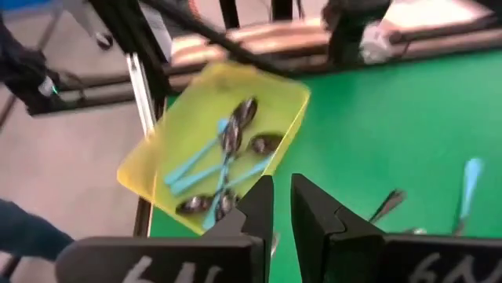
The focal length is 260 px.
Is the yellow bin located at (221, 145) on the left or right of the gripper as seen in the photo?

My answer: left.

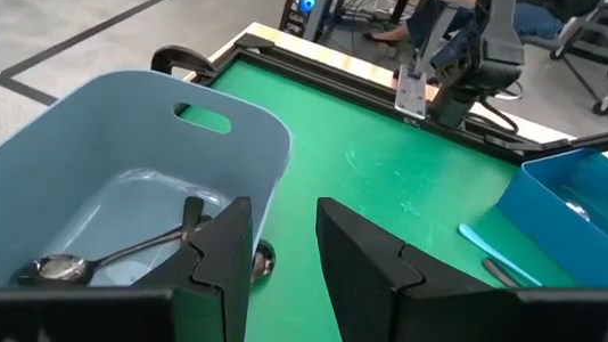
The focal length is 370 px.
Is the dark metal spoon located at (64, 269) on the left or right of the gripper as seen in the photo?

My answer: left.

